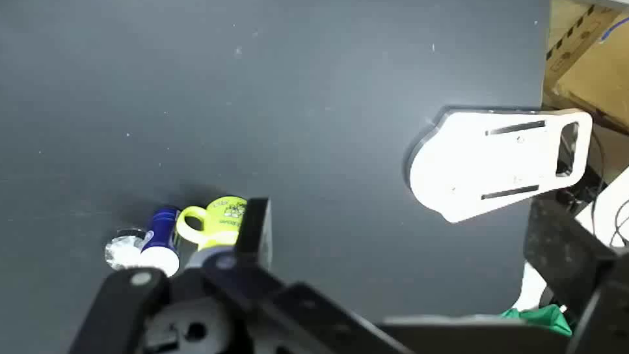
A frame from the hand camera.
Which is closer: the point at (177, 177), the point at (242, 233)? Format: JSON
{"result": "point at (242, 233)"}
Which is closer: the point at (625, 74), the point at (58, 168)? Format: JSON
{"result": "point at (58, 168)"}
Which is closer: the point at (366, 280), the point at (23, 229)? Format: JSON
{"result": "point at (23, 229)"}
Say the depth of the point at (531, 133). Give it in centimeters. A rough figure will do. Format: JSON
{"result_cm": 74}
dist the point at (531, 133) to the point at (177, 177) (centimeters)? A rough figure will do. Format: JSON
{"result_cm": 54}
